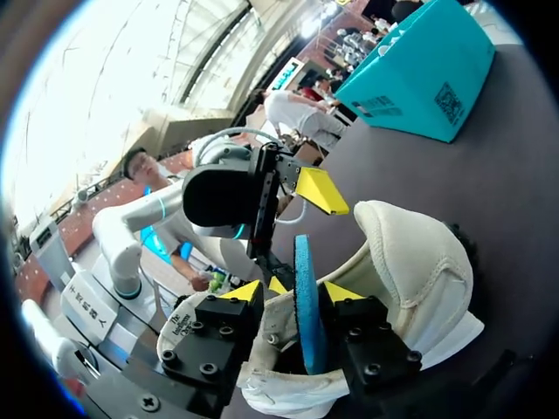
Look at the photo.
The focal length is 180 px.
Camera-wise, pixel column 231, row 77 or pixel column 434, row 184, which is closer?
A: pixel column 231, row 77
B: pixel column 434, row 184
B
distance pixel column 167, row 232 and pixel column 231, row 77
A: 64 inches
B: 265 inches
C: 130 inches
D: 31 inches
B
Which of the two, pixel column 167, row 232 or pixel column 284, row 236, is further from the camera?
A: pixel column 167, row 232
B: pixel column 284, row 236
A
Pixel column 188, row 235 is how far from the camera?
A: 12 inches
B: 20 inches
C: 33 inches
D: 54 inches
C
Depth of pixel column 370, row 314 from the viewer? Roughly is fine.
3 inches
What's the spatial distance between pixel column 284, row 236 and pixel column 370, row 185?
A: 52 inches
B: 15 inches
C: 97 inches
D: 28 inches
B
